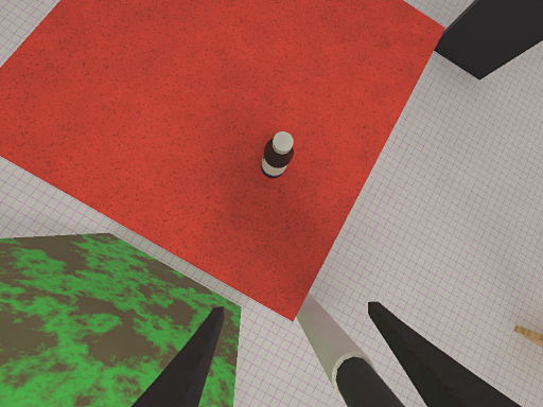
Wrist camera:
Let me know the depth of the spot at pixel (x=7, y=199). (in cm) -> 103.9 centimetres
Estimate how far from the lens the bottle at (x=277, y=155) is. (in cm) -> 33.2 centimetres
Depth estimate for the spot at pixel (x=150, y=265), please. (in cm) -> 97.2 centimetres
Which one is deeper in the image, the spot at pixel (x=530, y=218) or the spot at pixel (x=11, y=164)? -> The spot at pixel (x=530, y=218)
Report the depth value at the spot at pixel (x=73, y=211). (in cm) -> 106.5 centimetres
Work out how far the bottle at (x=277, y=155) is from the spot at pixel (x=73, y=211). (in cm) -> 124.3 centimetres
